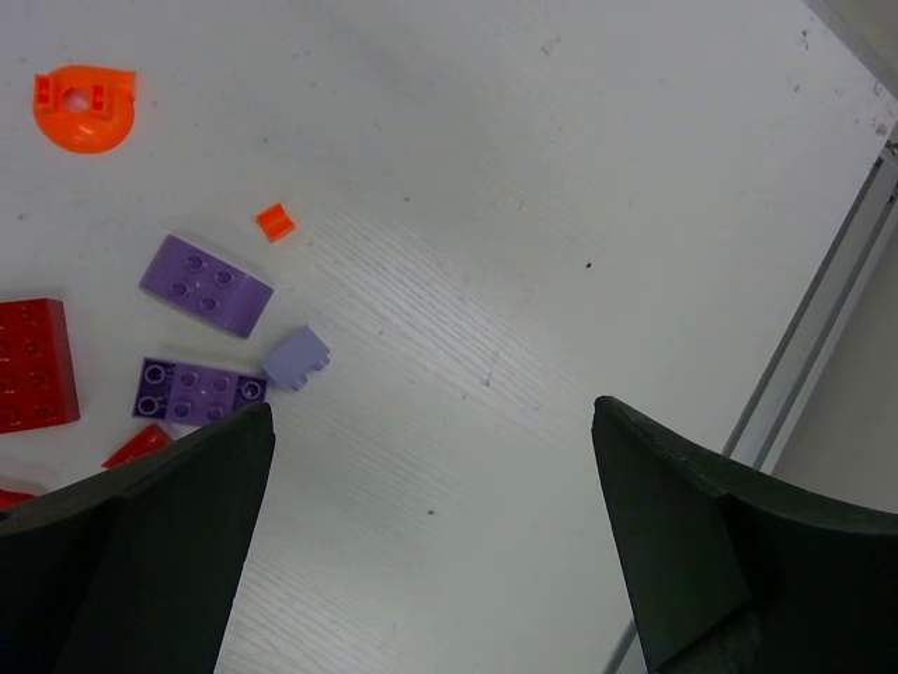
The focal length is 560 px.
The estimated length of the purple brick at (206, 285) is 0.063 m.
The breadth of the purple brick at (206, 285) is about 0.033 m.
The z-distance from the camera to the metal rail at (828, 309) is 0.447 m.
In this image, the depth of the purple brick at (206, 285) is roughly 0.290 m.
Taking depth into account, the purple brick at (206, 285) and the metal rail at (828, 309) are 0.463 m apart.
